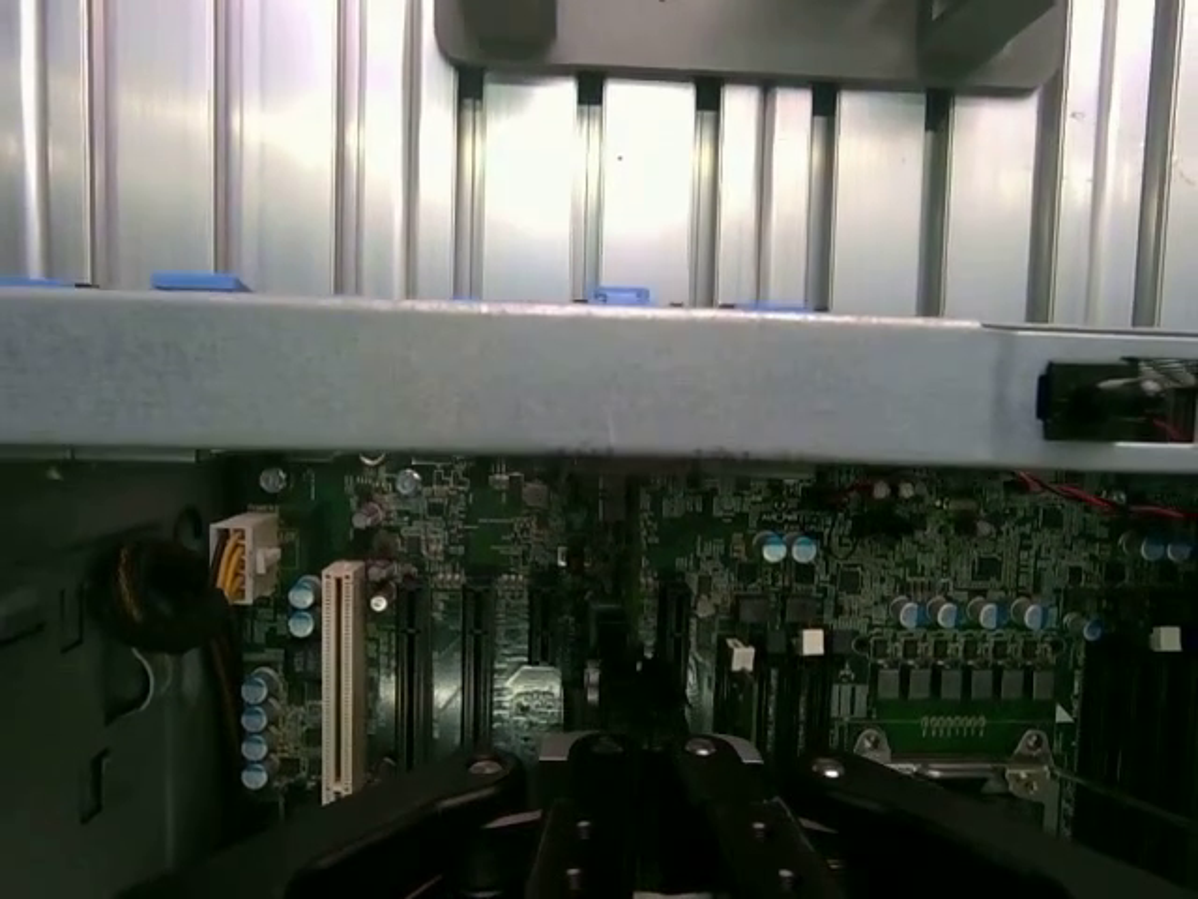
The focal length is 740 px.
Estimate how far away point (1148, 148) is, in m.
0.255
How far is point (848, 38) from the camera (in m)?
0.242
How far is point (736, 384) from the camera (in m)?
0.081
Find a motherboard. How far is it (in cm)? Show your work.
Pixel: (905, 617)
Edge pixels: (242, 631), (1086, 653)
Span in pixels = √((1086 - 242)² + (653 - 631)²) = 844 px
True span ≈ 27.4 cm
Distance = focal length × true span / span in pixels = 740 × 27.4 / 844 = 24.0 cm
